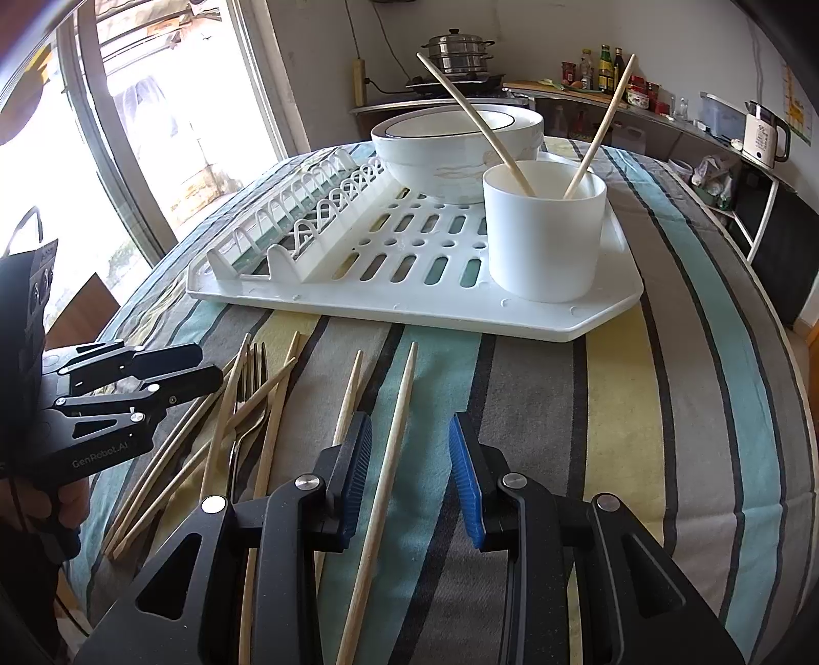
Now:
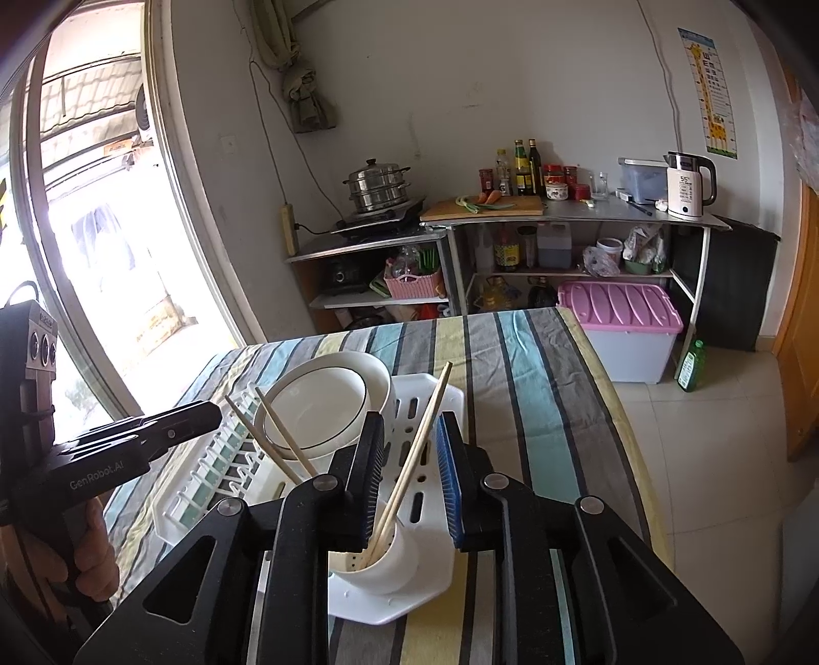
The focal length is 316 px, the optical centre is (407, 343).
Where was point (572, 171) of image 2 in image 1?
[654, 88]
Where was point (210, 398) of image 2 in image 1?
[278, 182]
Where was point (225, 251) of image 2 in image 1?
[291, 92]
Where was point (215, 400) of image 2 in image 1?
[285, 182]
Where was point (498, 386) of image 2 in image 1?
[618, 181]
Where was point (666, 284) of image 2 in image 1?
[726, 224]
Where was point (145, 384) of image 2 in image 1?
hidden
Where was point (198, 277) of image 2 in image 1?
[255, 120]
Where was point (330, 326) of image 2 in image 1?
hidden
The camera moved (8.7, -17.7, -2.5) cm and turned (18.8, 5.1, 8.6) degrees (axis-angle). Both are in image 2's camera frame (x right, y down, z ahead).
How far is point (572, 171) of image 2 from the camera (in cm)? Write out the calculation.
In image 1: (654, 88)
Lens distortion: too large to triangulate
Estimated depth ~ 109.9 cm
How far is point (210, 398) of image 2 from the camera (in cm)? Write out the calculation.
In image 1: (278, 182)
Lens distortion: too large to triangulate
Estimated depth ~ 49.8 cm
